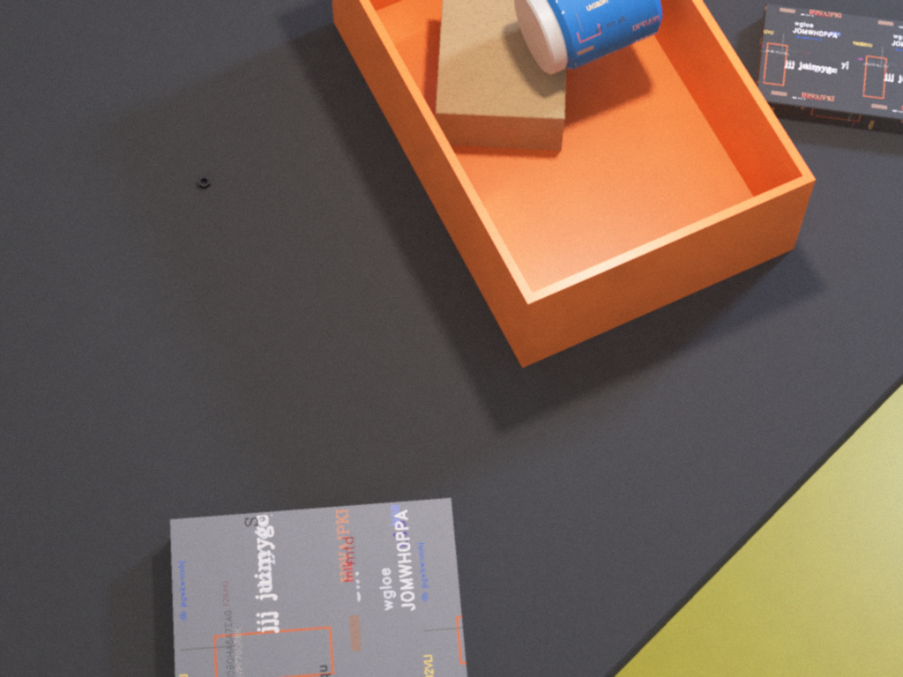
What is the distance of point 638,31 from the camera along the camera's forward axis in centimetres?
185.7

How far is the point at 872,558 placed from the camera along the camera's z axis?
2757mm

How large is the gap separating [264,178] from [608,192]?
30.0 cm

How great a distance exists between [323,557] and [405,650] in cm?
10.0

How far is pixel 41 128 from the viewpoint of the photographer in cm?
193.6

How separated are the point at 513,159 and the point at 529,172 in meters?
0.018

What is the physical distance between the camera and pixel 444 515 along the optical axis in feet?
5.744

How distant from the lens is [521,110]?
1880 mm

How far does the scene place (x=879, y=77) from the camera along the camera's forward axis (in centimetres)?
193.8

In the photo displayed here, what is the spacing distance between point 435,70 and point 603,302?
0.299 metres

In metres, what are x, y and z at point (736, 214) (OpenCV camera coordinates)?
(0.229, -0.099, 1.769)

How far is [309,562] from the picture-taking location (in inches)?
68.22

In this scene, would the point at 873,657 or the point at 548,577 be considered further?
the point at 873,657

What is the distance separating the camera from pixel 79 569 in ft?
5.777

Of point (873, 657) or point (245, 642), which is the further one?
point (873, 657)

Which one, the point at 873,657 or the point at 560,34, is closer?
the point at 560,34

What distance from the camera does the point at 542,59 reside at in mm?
1871

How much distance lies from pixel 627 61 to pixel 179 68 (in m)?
0.399

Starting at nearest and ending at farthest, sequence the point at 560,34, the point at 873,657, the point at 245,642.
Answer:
the point at 245,642 < the point at 560,34 < the point at 873,657

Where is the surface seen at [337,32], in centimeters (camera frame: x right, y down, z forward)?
(-10.3, -27.5, 198.1)

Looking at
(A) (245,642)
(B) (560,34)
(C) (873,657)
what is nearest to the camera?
(A) (245,642)

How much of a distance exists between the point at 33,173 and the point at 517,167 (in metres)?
0.421

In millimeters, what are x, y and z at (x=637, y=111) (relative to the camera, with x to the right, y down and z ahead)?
(164, -200, 1944)
